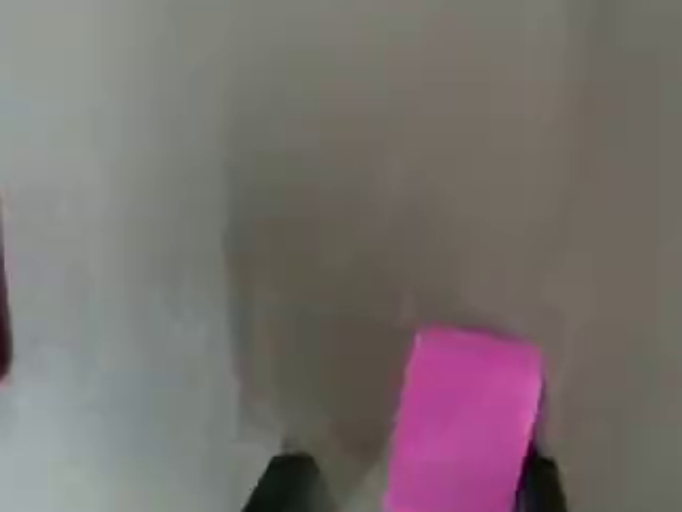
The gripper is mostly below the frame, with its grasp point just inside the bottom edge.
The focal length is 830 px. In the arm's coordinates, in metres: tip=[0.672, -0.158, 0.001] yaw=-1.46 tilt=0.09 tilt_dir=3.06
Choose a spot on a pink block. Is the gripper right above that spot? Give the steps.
Pink block: pixel (461, 429)
Spot straight below the gripper: (415, 497)
Offset right in the image ≈ 0.008 m
Offset up in the image ≈ 0.019 m
Image right, in the arm's axes = (cos(yaw), sin(yaw)) = (cos(-1.46), sin(-1.46)) = (0.111, -0.994)
Image up, in the arm's axes = (-sin(yaw), cos(yaw)) = (0.994, 0.111)
Move = offset right * image right + offset up * image up = 0.008 * (0.111, -0.994) + 0.019 * (0.994, 0.111) = (0.020, -0.006) m
Target = tip + move = (0.672, -0.158) + (0.020, -0.006) = (0.692, -0.164) m
Distance to move = sqrt(0.020^2 + (-0.006)^2) = 0.021 m
Lined up (within 0.02 m)? 0.021 >= 0.02, so no
